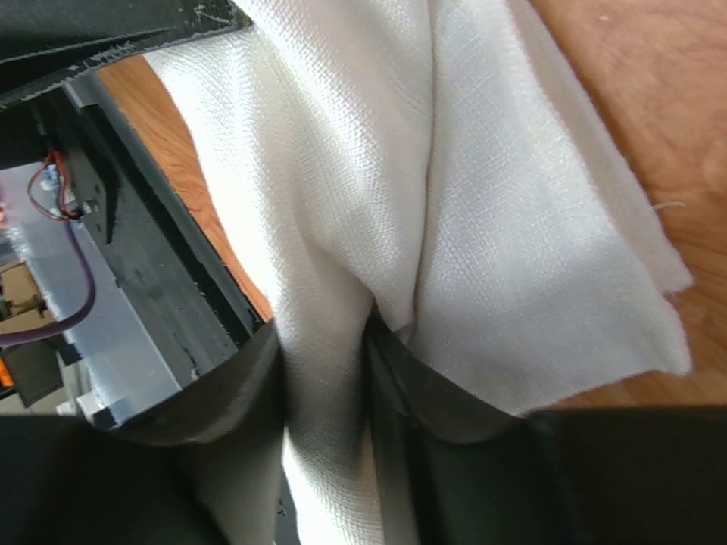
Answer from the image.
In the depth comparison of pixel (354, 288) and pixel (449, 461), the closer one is pixel (449, 461).
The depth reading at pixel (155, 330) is three hundred thirty-two millimetres.
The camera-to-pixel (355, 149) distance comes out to one hundred three millimetres.
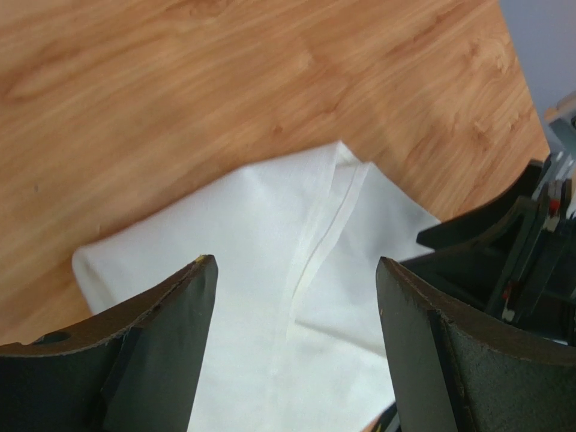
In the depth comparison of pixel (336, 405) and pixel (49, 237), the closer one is pixel (49, 237).
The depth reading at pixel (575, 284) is two hundred forty-seven millimetres.
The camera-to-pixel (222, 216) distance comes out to two hundred seventy millimetres.
